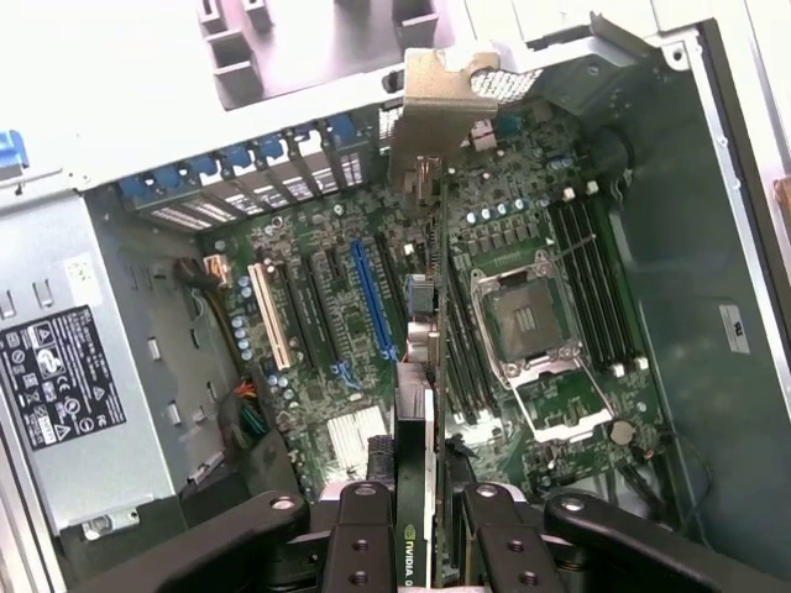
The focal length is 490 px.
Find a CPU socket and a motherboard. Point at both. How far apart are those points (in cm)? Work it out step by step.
CPU socket: pixel (520, 305), depth ≈ 39.9 cm
Motherboard: pixel (553, 400), depth ≈ 40.3 cm
Offset across the image ≈ 8.4 cm
Depth offset = 40.3 − 39.9 = 0.4 cm
Total distance = √(offset across the image² + depth offset²) = √(8.4² + 0.4²) = 8.4 cm
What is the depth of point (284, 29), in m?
0.41
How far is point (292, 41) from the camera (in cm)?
40.8
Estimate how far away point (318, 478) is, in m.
0.40
